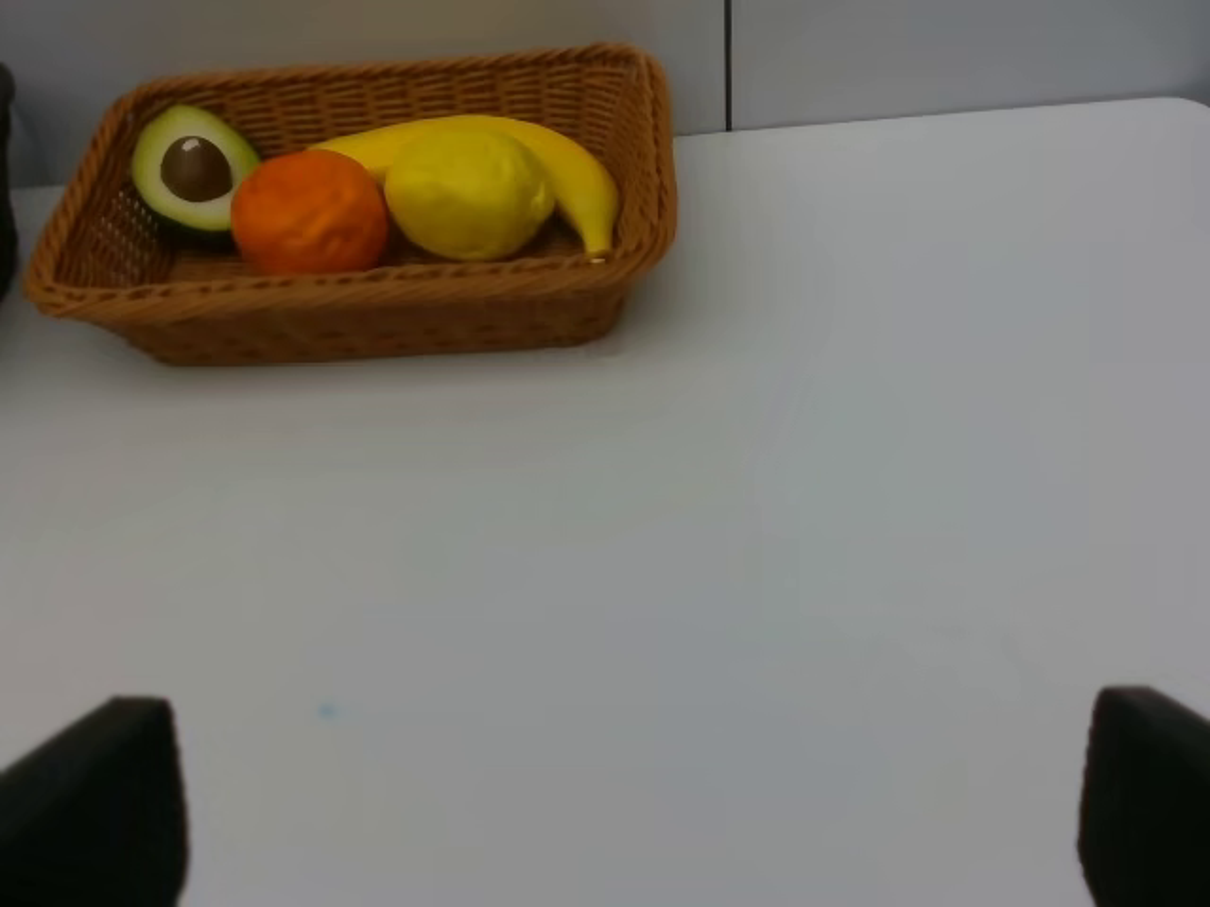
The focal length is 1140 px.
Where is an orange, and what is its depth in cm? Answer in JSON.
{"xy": [309, 212], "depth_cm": 53.8}
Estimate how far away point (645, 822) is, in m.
0.389
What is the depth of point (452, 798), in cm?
40.1
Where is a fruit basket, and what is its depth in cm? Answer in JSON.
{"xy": [110, 269], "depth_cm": 56.5}
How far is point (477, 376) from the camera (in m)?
0.548
